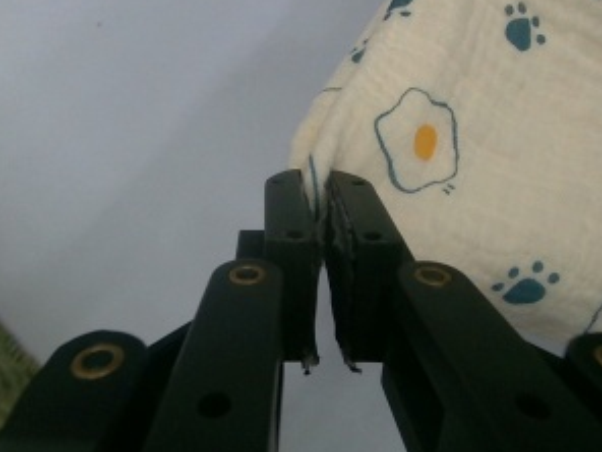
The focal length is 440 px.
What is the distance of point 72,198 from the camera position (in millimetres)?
221

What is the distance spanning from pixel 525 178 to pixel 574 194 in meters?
0.018

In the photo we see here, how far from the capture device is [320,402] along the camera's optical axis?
0.682 ft

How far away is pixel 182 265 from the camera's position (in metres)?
0.217

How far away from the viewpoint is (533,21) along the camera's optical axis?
0.530 ft

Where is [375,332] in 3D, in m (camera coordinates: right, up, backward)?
(0.014, -0.020, -0.085)

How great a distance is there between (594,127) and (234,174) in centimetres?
15.7

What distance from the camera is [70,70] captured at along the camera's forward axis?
0.234m

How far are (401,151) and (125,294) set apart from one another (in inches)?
5.87

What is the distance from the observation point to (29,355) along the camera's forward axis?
20.2 cm

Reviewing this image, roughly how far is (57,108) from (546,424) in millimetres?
254

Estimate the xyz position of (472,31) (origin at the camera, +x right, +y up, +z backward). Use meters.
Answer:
(0.059, 0.067, -0.152)

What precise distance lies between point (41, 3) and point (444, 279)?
273 millimetres

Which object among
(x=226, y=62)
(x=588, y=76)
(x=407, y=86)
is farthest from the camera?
(x=226, y=62)

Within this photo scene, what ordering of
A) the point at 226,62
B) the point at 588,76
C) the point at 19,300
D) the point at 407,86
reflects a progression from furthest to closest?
the point at 226,62
the point at 19,300
the point at 588,76
the point at 407,86

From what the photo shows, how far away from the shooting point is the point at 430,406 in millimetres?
67

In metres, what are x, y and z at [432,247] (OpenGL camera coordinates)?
(0.044, -0.007, -0.151)

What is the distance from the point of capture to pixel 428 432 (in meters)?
0.067

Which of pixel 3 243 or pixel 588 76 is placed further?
pixel 3 243

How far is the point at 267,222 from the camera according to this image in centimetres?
9.1

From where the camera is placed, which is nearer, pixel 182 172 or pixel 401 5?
pixel 401 5

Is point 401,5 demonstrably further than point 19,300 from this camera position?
No

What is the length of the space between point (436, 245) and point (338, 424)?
105 mm
